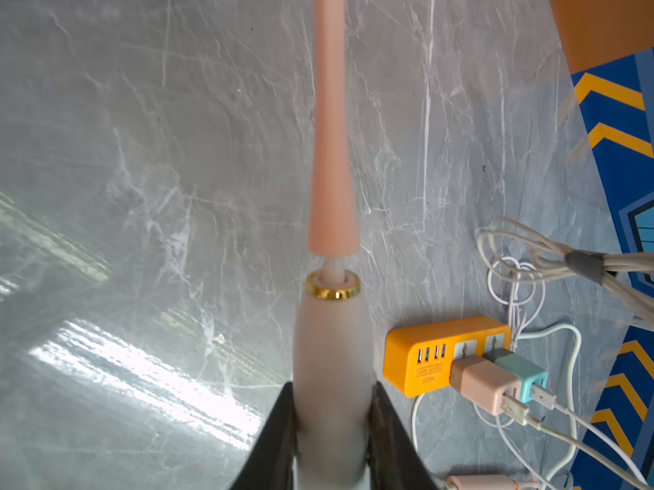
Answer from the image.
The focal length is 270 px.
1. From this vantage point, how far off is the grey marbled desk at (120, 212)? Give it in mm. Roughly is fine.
163
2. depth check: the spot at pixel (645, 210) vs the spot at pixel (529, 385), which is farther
spot at pixel (645, 210)
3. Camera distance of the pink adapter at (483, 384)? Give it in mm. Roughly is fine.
241
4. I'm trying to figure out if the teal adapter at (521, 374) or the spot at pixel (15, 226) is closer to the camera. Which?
spot at pixel (15, 226)
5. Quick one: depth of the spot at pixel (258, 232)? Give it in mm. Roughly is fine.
201
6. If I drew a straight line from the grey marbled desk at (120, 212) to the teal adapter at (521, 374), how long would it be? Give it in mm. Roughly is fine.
349
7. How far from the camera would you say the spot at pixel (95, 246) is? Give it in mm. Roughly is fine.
160
